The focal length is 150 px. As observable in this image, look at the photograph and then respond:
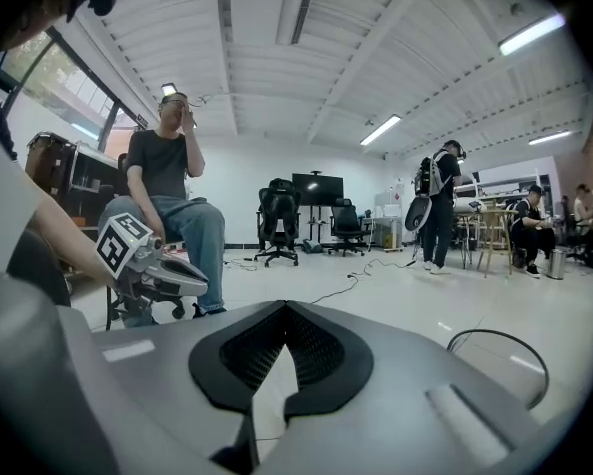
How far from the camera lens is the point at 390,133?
298.4 cm

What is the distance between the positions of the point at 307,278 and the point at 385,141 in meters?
4.251

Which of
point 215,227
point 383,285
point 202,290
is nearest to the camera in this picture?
point 202,290

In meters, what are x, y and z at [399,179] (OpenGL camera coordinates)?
(3.189, 1.749, -3.989)

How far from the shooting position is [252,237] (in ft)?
10.936

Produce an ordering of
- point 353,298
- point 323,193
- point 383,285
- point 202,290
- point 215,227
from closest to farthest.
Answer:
point 202,290 < point 215,227 < point 353,298 < point 383,285 < point 323,193

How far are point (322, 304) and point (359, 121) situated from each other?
368.9 cm

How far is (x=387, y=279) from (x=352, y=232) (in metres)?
1.465

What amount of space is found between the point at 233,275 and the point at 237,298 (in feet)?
1.795

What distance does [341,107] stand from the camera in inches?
92.89

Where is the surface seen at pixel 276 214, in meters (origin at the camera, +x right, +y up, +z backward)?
(-0.245, 0.283, -1.824)

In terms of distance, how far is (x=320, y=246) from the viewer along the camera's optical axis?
121.18 inches

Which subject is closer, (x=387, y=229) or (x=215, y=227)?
(x=215, y=227)

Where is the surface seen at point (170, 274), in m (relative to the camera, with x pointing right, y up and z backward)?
(-0.198, -0.061, -0.192)

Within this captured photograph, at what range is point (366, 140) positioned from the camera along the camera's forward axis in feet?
9.519

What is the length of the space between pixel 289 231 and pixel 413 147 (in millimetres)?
4622

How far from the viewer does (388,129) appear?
275.0 centimetres

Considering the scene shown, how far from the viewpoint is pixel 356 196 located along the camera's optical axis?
12.746 feet

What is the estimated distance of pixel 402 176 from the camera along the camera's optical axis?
407.7 centimetres

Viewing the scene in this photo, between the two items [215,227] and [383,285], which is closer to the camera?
[215,227]

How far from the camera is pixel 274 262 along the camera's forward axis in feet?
6.998

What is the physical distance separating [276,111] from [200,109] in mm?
1520

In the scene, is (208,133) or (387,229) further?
(387,229)
